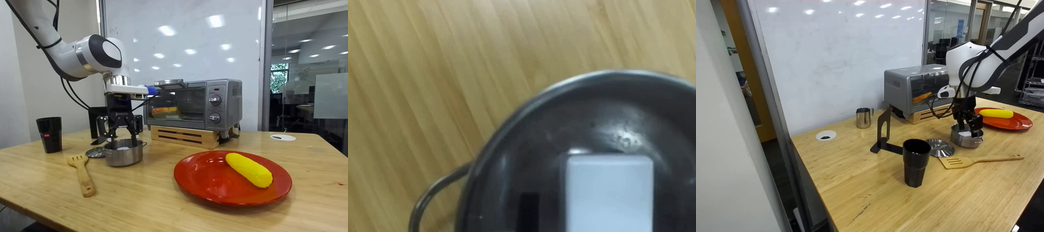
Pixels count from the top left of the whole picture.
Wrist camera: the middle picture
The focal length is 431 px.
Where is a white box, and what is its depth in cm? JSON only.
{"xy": [609, 215], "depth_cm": 16.1}
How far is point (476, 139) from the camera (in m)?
0.200
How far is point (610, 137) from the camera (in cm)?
18.1
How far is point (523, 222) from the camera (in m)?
0.138
